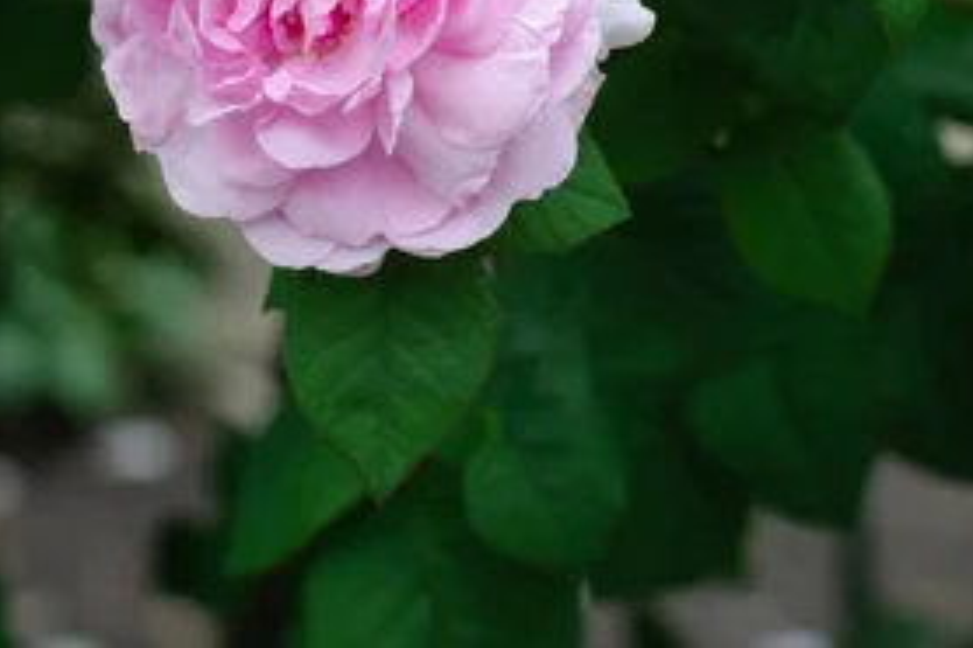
Roughly how long would you say the green leaf at x=544, y=439 is in meters? Leave out the unit.

0.047

